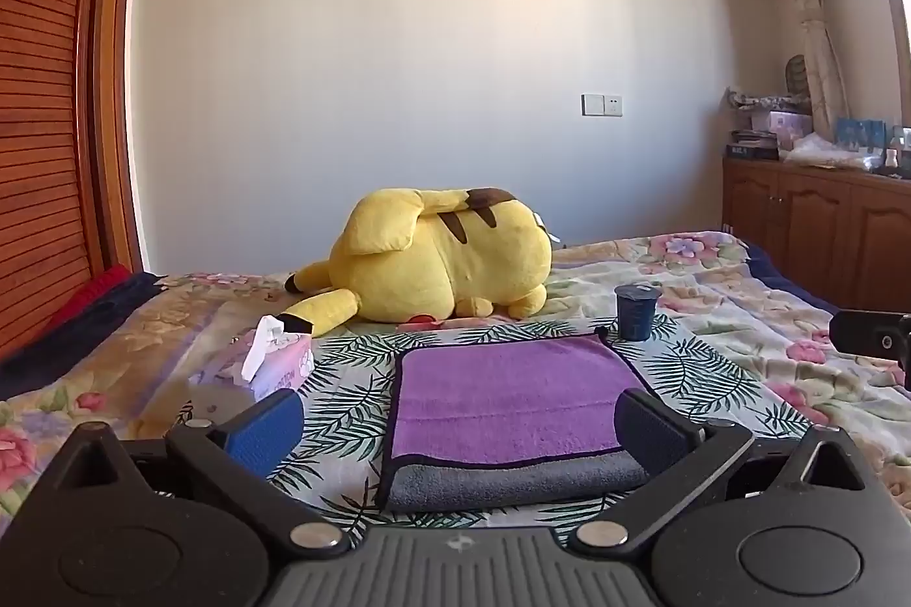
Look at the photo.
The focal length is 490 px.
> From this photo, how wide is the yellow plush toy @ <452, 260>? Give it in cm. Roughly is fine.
About 22 centimetres
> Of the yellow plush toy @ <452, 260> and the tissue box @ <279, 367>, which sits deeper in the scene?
The yellow plush toy
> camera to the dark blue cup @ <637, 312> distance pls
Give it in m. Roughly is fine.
About 0.64 metres
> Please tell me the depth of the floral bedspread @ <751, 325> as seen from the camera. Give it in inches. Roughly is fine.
About 28 inches
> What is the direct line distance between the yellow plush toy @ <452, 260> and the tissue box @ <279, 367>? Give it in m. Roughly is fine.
About 0.39 metres
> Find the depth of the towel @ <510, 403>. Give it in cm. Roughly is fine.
About 50 centimetres
